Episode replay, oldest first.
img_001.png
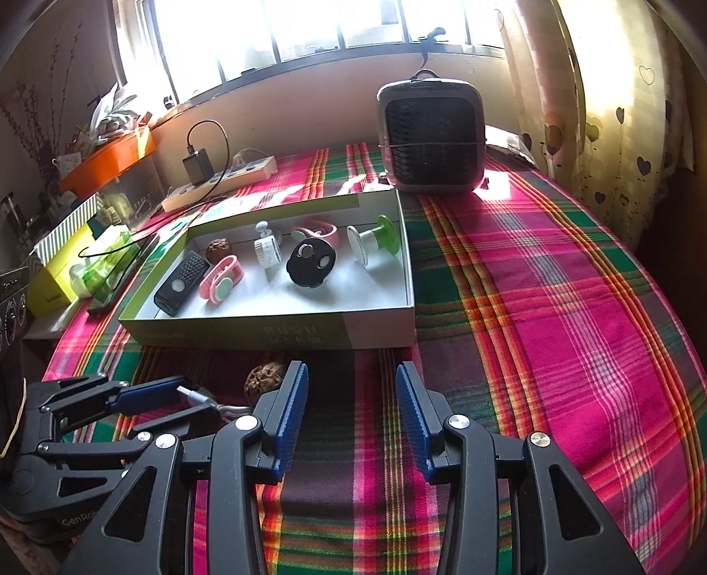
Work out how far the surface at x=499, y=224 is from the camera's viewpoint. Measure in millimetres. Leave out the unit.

247

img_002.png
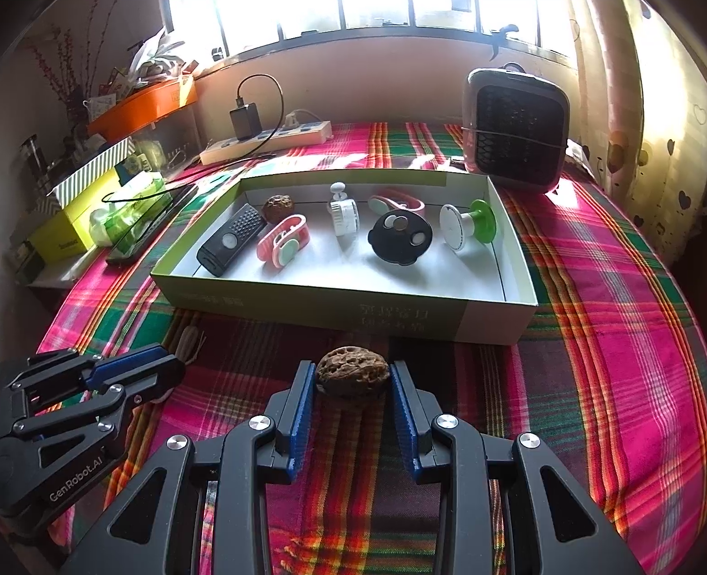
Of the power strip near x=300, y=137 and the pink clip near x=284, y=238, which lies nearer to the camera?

pink clip

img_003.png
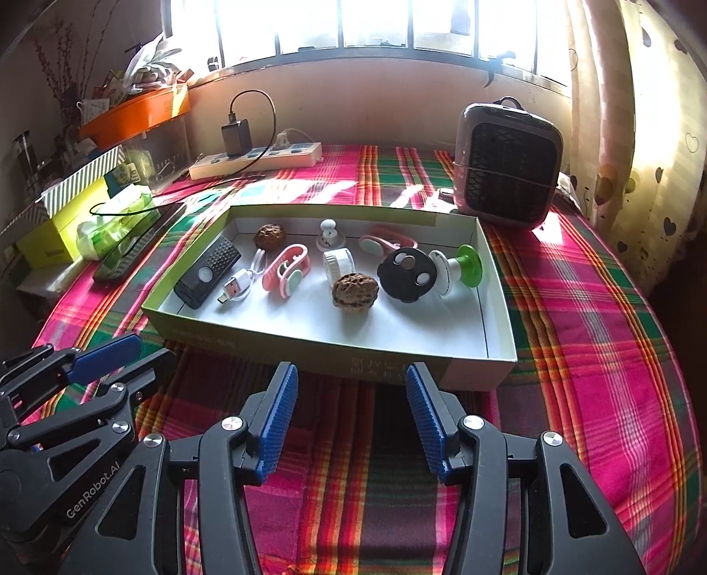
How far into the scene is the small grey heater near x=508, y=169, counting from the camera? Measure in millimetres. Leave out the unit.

235

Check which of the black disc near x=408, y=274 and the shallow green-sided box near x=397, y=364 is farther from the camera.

black disc

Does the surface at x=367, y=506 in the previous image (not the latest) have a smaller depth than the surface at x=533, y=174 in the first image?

Yes

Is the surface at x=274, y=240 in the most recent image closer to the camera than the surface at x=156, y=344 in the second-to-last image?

No

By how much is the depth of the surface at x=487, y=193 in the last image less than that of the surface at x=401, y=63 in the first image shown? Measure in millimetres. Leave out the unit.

182

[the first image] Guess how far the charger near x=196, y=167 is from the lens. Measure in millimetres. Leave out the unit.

450

